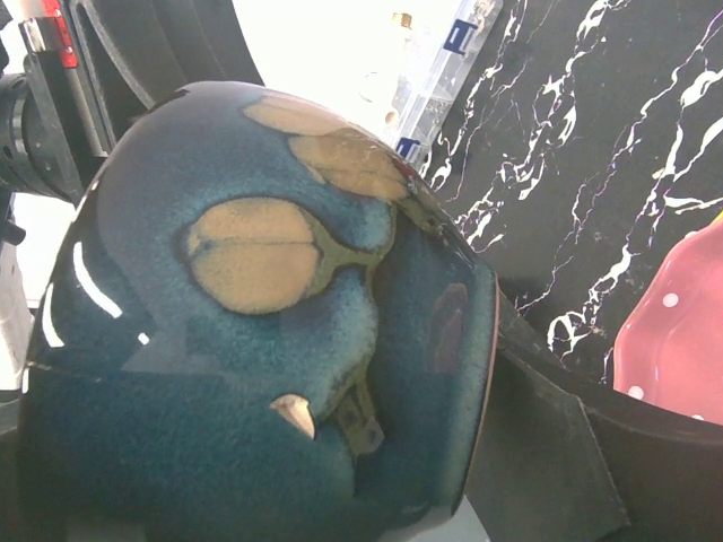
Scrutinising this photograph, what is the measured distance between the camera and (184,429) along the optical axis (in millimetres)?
69

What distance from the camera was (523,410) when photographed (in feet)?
0.351

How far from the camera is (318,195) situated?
8.4 centimetres

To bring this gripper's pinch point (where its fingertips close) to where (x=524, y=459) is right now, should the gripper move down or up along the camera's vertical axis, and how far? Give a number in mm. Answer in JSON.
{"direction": "down", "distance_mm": 20}

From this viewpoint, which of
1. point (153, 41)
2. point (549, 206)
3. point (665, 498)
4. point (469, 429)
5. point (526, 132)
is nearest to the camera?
point (665, 498)

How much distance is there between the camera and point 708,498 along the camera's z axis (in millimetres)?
57

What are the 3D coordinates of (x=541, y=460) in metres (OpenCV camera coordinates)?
(0.035, 0.037, 0.098)

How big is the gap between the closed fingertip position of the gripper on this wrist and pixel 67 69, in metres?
0.118

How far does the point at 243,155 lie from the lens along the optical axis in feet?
0.272

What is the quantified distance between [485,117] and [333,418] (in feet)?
1.402

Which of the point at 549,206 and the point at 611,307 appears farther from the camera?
the point at 549,206

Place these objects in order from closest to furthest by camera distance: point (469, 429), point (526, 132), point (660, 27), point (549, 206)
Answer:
point (469, 429) < point (660, 27) < point (549, 206) < point (526, 132)

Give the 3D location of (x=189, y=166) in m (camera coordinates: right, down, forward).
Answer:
(-0.029, -0.017, 0.080)

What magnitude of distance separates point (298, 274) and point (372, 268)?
1.4 centimetres

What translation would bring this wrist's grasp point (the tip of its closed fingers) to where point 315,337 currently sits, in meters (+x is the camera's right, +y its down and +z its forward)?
(0.003, -0.010, -0.072)

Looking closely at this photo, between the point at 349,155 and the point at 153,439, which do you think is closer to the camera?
the point at 153,439

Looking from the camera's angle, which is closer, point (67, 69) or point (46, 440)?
point (46, 440)

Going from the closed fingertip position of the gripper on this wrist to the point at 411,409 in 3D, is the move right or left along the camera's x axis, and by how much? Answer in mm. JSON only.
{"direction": "right", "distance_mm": 19}

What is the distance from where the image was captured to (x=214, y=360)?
0.232 feet

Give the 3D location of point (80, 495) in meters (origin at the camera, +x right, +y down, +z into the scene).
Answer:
(-0.041, 0.033, 0.069)

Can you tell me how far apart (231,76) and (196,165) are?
0.105 meters

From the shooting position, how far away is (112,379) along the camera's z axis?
69 millimetres

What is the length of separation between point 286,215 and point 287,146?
0.048 feet

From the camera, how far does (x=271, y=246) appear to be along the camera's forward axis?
7.8 centimetres

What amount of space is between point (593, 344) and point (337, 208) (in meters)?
0.299

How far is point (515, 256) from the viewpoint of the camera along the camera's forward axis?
40.2cm
